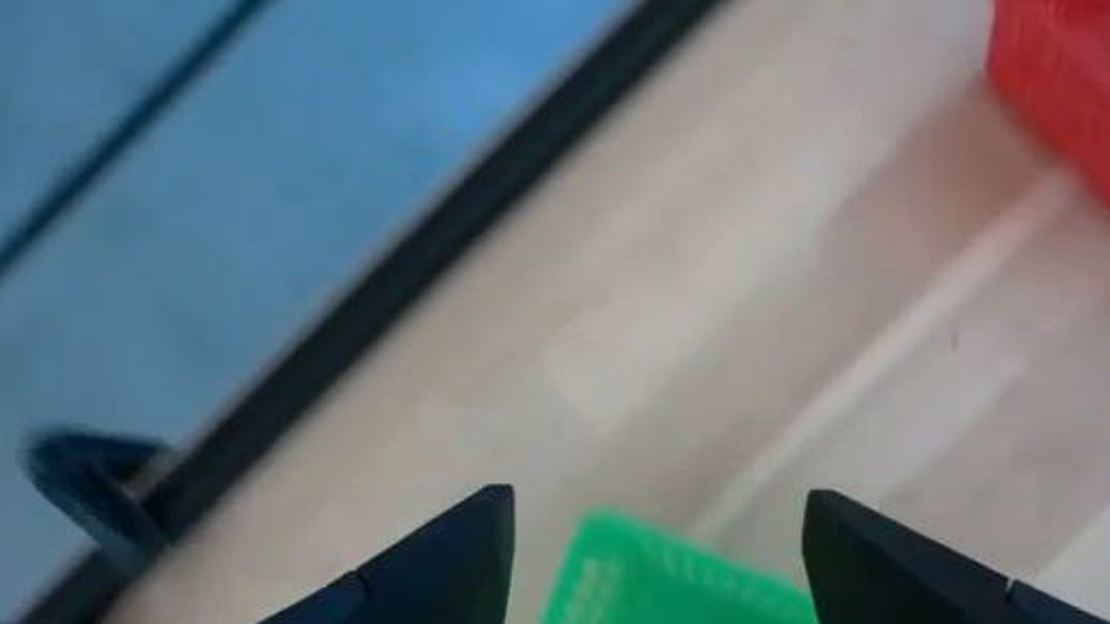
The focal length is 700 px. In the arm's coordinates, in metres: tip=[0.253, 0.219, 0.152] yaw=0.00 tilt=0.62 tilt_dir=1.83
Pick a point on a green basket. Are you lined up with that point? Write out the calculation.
Green basket: pixel (664, 616)
Spot straight below the gripper: (692, 544)
Error right in the picture ≈ -0.013 m
Error up in the picture ≈ -0.024 m
Picture right, in the arm's axes = (cos(yaw), sin(yaw)) = (cos(0.00), sin(0.00)) = (1.000, 0.000)
Picture up, in the arm's axes = (-sin(yaw), cos(yaw)) = (0.000, 1.000)
Move = error right * picture right + error up * picture up = -0.013 * (1.000, 0.000) + (-0.024) * (0.000, 1.000) = (-0.013, -0.024) m
Target = tip + move = (0.253, 0.219) + (-0.013, -0.024) = (0.240, 0.195) m
Length of the move = sqrt((-0.013)^2 + (-0.024)^2) = 0.027 m
Lined up (within 0.02 m)? 0.027 >= 0.02, so no
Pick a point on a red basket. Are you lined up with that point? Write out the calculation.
Red basket: pixel (1076, 78)
Spot straight below the gripper: (692, 544)
Error right in the picture ≈ 0.130 m
Error up in the picture ≈ 0.145 m
Picture right, in the arm's axes = (cos(yaw), sin(yaw)) = (cos(0.00), sin(0.00)) = (1.000, 0.000)
Picture up, in the arm's axes = (-sin(yaw), cos(yaw)) = (0.000, 1.000)
Move = error right * picture right + error up * picture up = 0.130 * (1.000, 0.000) + 0.145 * (0.000, 1.000) = (0.130, 0.145) m
Target = tip + move = (0.253, 0.219) + (0.130, 0.145) = (0.383, 0.364) m
Length of the move = sqrt(0.130^2 + 0.145^2) = 0.195 m
Lined up (within 0.02 m)? 0.195 >= 0.02, so no
